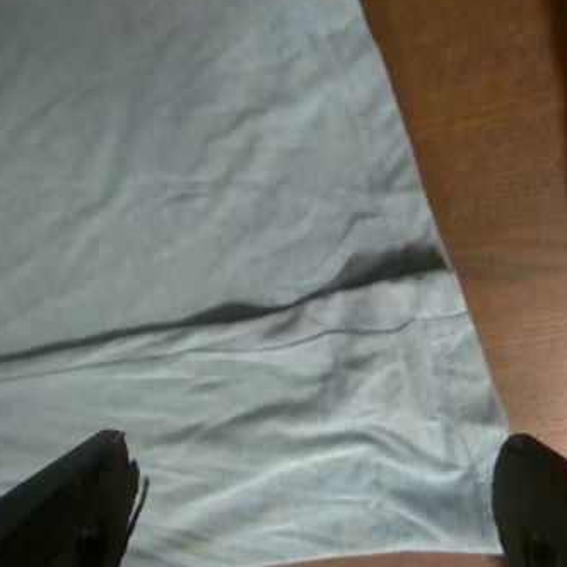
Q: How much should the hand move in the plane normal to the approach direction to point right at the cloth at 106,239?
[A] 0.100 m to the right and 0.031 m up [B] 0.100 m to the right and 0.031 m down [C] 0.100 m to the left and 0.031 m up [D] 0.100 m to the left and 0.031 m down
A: D
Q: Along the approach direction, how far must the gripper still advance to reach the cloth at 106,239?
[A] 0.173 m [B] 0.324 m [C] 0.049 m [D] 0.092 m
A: A
